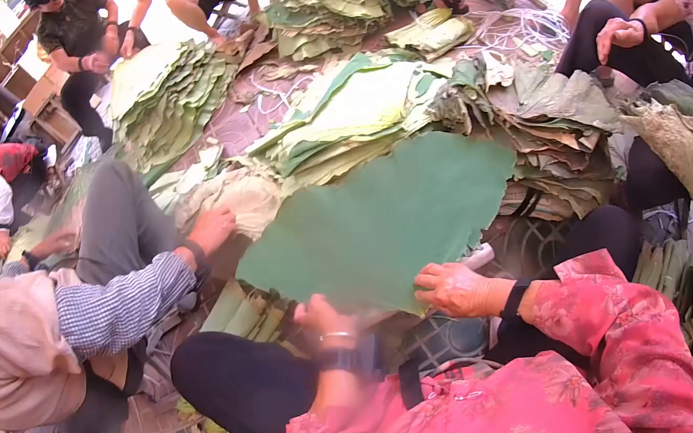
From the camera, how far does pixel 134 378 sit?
479 millimetres

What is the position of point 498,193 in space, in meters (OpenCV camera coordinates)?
(0.283, -0.042, 0.544)

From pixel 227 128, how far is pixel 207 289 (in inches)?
23.57

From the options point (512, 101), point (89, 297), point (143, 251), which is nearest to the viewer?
point (89, 297)

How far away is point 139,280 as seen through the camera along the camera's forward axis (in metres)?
0.41

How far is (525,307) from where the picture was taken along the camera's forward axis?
0.36 metres

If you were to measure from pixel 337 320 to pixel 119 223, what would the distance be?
0.49m

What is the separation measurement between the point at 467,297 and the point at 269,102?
0.97 meters

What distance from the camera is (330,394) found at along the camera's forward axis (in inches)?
14.93

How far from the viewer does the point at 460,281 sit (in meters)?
0.43

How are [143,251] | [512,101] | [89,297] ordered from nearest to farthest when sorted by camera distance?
[89,297]
[512,101]
[143,251]

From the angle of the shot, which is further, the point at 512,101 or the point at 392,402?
the point at 512,101

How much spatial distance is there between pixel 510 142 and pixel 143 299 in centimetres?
70.6

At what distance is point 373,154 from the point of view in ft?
2.18

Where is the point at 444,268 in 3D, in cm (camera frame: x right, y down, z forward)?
(15.1, 8.0, 47.2)

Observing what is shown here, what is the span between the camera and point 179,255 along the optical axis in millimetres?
508

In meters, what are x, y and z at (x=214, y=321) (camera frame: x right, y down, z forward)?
(-0.326, 0.263, 0.715)

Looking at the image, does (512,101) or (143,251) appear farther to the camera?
(143,251)

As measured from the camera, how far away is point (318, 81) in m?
1.06

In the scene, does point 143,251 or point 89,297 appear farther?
point 143,251

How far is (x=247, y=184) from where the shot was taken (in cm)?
88.4

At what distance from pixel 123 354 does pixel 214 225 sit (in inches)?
12.73

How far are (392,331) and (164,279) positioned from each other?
503mm
